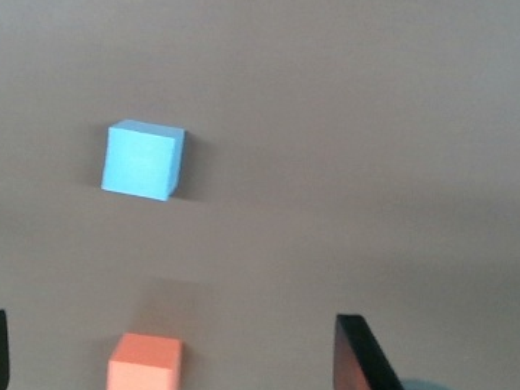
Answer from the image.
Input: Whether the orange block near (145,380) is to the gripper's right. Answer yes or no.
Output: no
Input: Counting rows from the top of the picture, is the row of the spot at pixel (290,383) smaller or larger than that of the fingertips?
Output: larger
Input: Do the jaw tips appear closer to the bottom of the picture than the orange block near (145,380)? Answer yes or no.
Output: no
